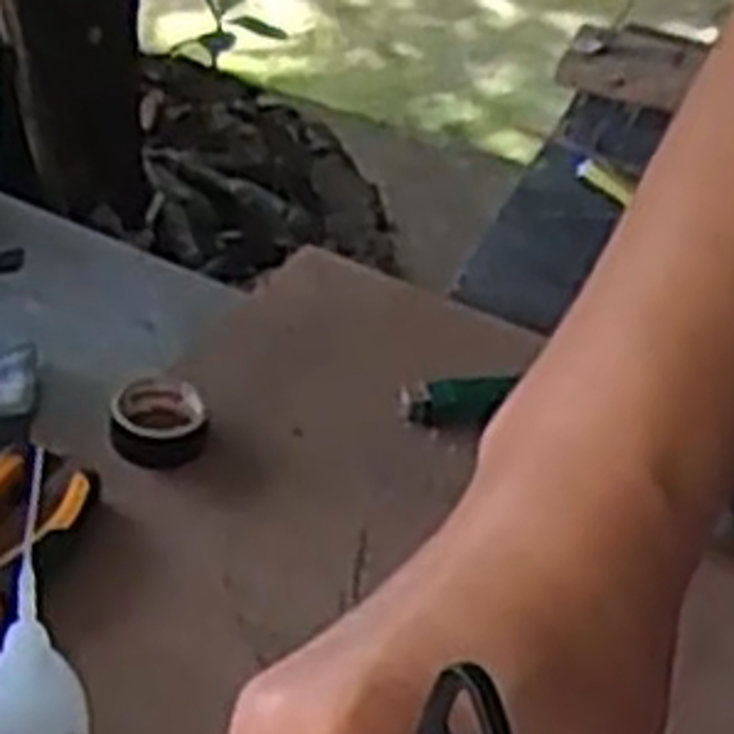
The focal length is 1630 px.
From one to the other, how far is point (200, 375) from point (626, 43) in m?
0.82

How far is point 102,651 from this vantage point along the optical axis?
0.65m

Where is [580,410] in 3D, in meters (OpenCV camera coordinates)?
(0.047, 0.010, 0.364)

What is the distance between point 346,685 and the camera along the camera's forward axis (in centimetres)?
31.8

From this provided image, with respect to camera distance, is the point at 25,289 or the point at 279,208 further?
the point at 279,208

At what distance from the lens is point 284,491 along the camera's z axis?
72.4 cm

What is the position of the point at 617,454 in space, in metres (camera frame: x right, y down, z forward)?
(0.053, 0.019, 0.356)

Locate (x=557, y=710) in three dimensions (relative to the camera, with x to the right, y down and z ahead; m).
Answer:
(0.038, 0.068, 0.325)

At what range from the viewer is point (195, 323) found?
82.2cm

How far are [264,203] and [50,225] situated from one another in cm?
118.0

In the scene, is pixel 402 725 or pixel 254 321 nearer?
pixel 402 725

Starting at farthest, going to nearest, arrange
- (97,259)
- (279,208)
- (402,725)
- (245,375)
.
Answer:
(279,208), (97,259), (245,375), (402,725)

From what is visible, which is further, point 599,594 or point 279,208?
point 279,208

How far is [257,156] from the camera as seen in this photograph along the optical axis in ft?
7.01

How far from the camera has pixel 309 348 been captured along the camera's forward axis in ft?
2.68

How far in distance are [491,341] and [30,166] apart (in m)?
1.05

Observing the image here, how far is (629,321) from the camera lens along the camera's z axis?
36.8cm

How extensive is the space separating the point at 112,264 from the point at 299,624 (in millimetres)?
291

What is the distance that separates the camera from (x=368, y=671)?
318 millimetres

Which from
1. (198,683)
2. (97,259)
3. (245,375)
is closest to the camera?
(198,683)

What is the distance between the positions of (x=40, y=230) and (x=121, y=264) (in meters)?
0.06

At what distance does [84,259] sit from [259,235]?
3.768 feet

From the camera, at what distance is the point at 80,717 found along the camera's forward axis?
1.870 ft
